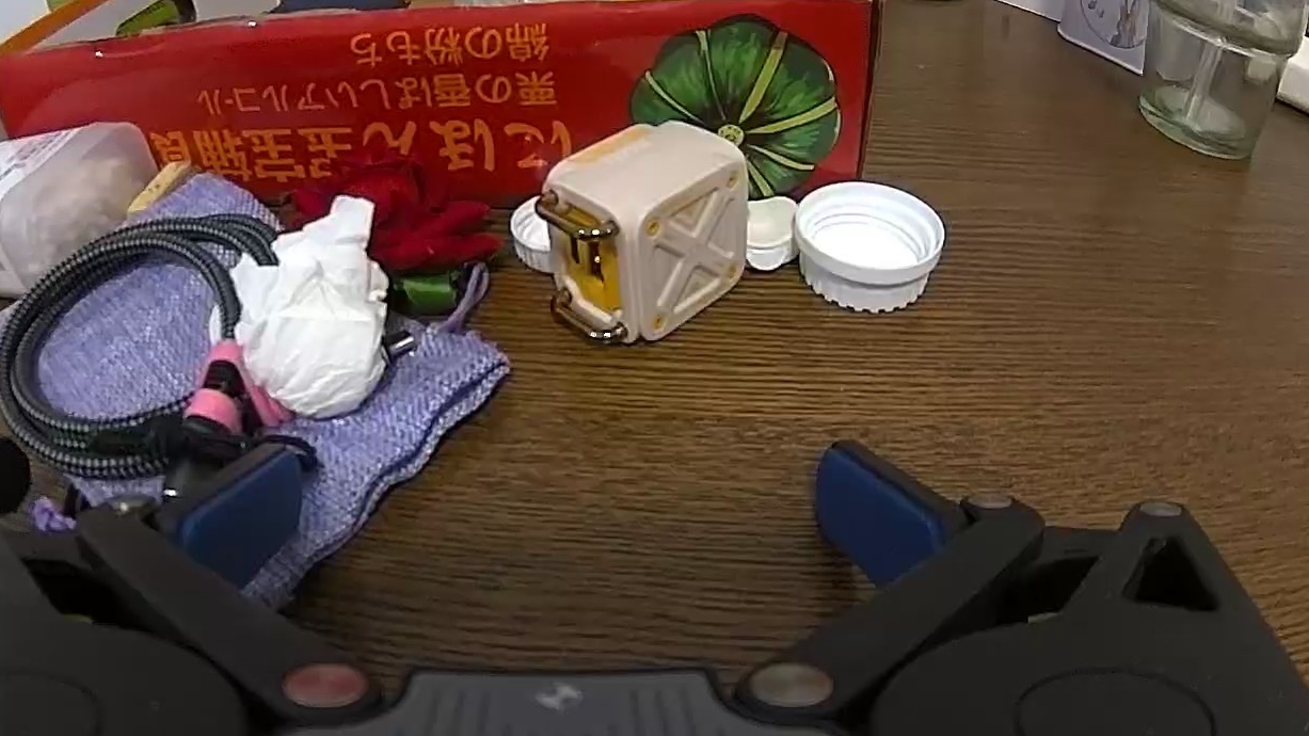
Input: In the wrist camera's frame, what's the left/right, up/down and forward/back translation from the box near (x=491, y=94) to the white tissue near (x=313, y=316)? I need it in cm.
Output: left 3.3, down 5.9, back 5.6
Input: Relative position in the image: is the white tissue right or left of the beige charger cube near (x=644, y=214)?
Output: left
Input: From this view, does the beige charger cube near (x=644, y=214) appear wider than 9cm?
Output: No
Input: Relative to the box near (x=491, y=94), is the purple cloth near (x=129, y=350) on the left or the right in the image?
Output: left
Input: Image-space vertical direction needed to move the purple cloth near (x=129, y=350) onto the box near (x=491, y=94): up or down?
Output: up
